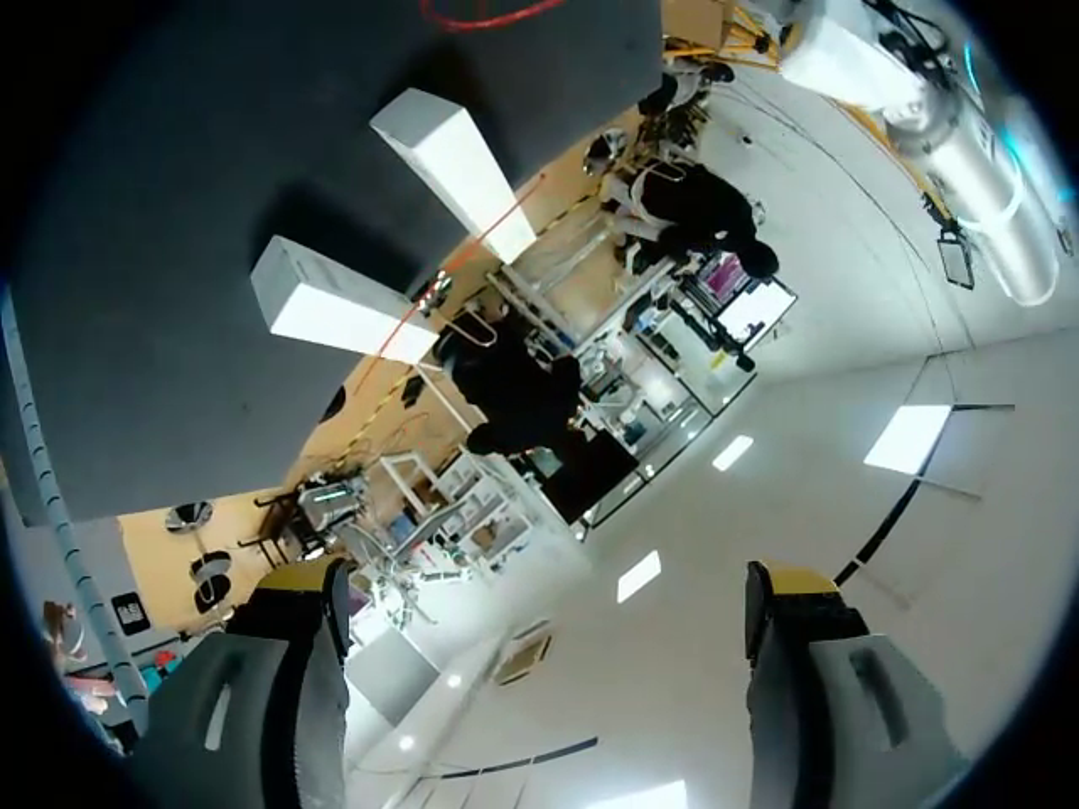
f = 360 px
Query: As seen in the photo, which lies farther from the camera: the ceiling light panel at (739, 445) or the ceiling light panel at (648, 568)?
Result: the ceiling light panel at (739, 445)
